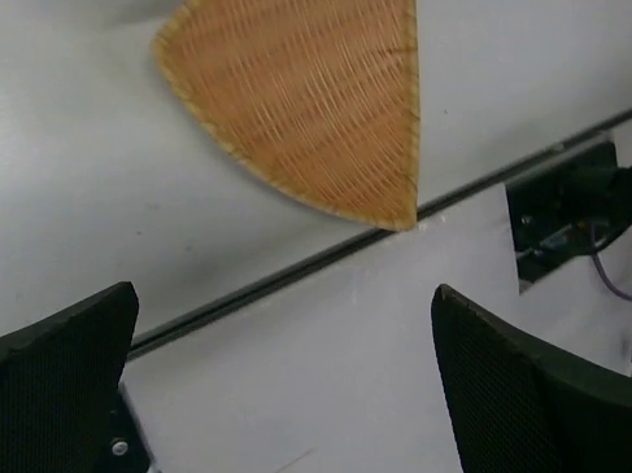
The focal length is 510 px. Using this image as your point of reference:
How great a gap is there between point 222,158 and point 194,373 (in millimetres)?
161

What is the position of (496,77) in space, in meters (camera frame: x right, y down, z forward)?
(0.181, -0.161, 0.514)

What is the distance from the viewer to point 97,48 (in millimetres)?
317

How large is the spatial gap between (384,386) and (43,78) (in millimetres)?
376

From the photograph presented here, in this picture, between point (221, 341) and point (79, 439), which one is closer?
point (79, 439)

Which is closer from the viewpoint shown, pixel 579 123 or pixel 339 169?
pixel 339 169

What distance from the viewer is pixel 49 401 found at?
0.095 meters

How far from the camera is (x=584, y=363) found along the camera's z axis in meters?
0.087

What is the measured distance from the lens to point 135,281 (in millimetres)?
350

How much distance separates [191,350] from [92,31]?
0.227 meters

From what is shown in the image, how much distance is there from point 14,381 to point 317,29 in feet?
1.181

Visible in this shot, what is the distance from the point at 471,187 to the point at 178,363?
32.8 cm

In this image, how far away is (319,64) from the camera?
0.396 metres

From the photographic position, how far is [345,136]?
40.8 cm

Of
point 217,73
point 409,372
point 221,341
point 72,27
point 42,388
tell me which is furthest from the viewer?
point 409,372

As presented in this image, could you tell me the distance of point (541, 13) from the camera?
54.0 cm

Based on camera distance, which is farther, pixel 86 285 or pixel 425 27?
pixel 425 27

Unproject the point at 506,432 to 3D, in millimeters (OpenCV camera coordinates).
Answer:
(34, 35, 92)

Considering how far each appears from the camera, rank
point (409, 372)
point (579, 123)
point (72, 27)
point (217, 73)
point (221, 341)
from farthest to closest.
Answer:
point (579, 123) > point (409, 372) > point (221, 341) > point (217, 73) > point (72, 27)

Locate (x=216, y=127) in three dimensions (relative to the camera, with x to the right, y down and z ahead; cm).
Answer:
(-6.6, -7.2, 33.5)

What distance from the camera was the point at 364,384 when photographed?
46.7 centimetres

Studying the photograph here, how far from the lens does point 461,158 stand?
50.4 centimetres

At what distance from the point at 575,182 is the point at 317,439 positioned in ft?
1.261
